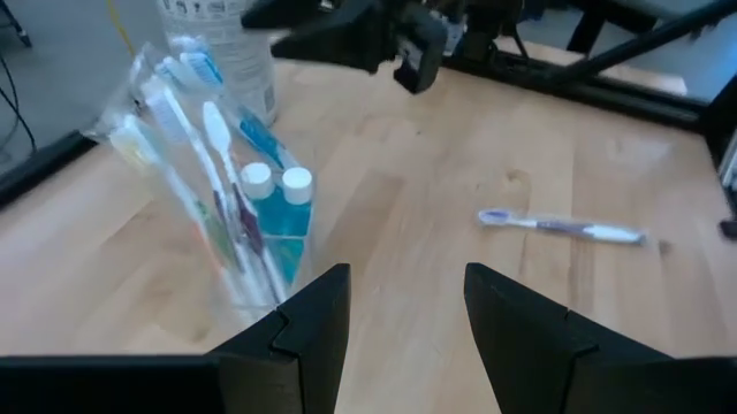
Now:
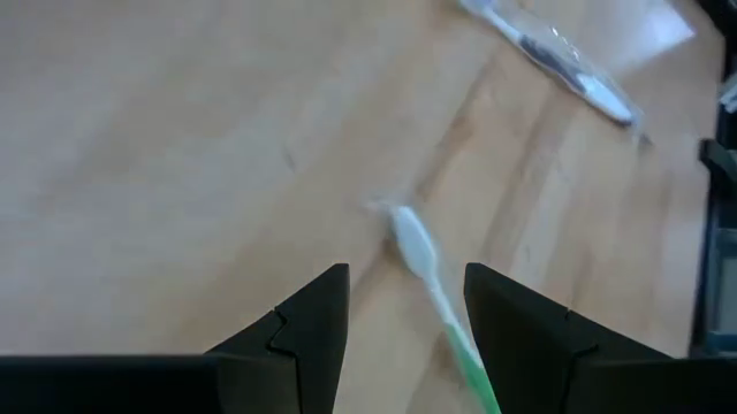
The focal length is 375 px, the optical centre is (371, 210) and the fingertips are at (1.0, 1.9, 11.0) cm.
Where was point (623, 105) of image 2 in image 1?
[629, 231]
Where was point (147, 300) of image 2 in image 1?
out of view
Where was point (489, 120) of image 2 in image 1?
[539, 282]
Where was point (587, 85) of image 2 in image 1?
[593, 232]
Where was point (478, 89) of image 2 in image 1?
[524, 266]
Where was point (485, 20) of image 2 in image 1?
[509, 225]
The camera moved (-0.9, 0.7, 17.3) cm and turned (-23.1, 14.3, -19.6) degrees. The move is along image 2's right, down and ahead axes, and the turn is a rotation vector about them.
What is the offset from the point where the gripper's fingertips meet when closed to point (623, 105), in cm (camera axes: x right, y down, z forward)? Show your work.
Same point in image 1: (629, 231)
Lens distortion: small
Corrected for the turn = (629, 231) rotated by (23.1, -14.3, 19.6) degrees = (518, 148)
Shift in x = 518 - 623 = -105 px
Pixels from centre = 518 - 371 = 147 px
Depth = (focal length × move right - pixels from centre × move ahead) / shift = (375 × (-0.9) - 147 × 17.3) / (-105) = (-337.5 - 2543.1) / (-105) = -2880.6 / (-105) = 27.4 cm
Right of the camera ≈ 18.7 cm
Down from the camera ≈ -7.8 cm
From the fingertips = (right, down, depth) - fingertips = (18.7, -7.8, 27.4) - (1.0, 1.9, 11.0) = (17.7, -9.7, 16.4) cm
If I closed now, would that point be between the fingertips? no
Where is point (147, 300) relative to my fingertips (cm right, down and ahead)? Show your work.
Same point in image 1: out of view, so can't triangulate
Estimated depth ≈ 12.9 cm
Right of the camera = (x - centre x) × depth / focal length = (147 - 371) × 12.9 / 375 = -7.7 cm
Down from the camera = (y - centre y) × depth / focal length = (300 - 210) × 12.9 / 375 = 3.1 cm
From the fingertips = (right, down, depth) - fingertips = (-7.7, 3.1, 12.9) - (1.0, 1.9, 11.0) = (-8.7, 1.2, 1.9) cm
If I closed now, would that point be between the fingertips? no
